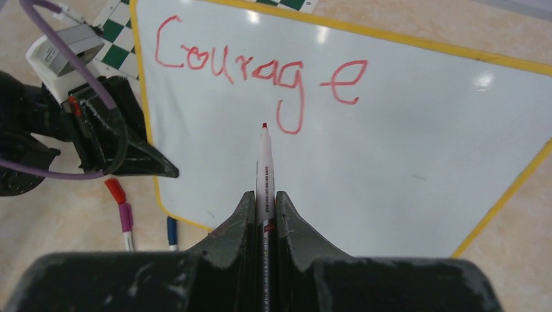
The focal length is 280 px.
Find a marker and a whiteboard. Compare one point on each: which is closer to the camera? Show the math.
Marker: pixel (112, 183), depth ≈ 41.5 cm
Whiteboard: pixel (411, 126), depth ≈ 22.4 cm
Compare the depths: 22.4 < 41.5
Closer to the camera: whiteboard
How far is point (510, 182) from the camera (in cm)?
22.3
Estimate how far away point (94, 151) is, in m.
0.308
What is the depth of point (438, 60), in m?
0.195
